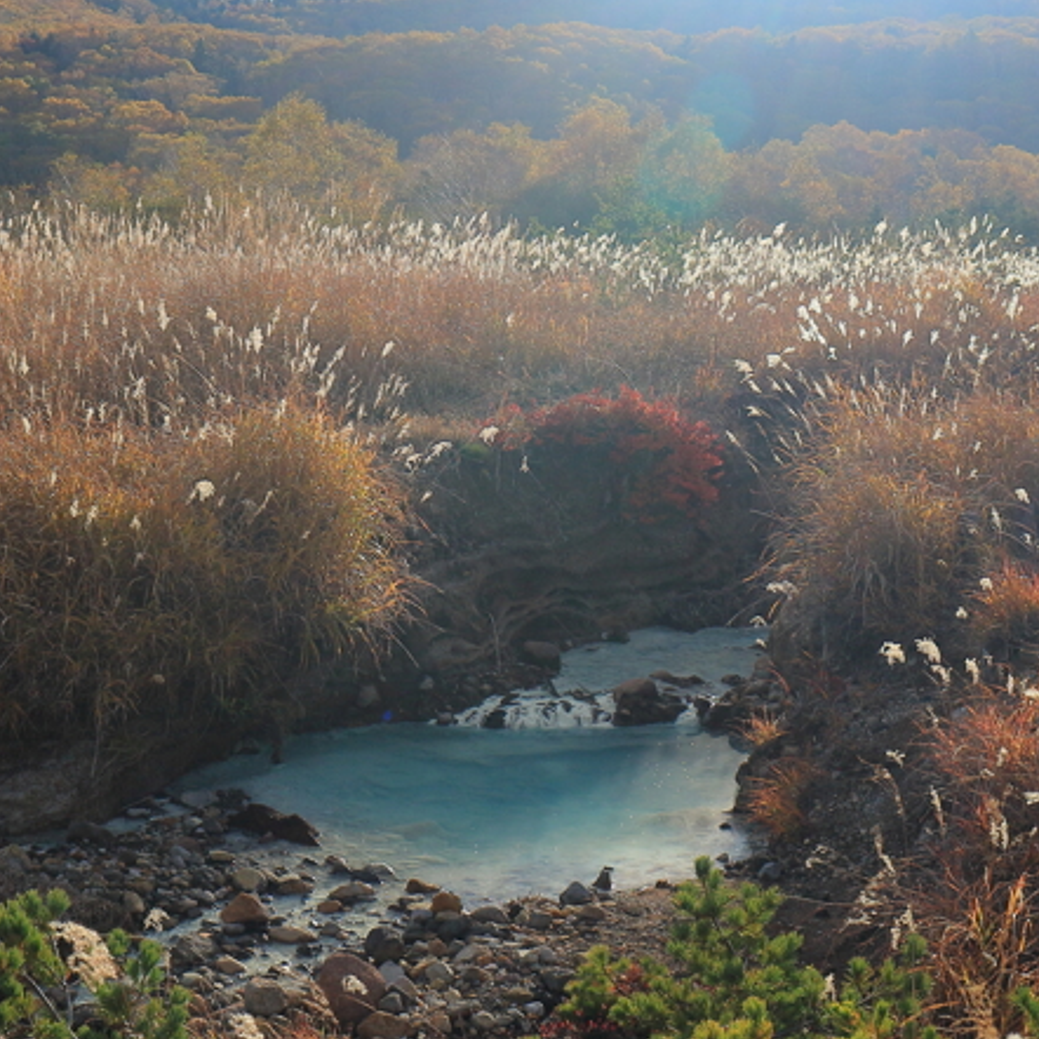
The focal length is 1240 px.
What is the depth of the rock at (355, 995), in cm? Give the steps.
Edge pixels: (326, 957), (375, 1007)
Real span ≈ 24.8 cm
Span in the image = √((375 - 326)² + (1007 - 957)²) = 70 px
Depth = focal length · real span / span in the image = 1240 · 24.8 / 70 = 439.3 cm
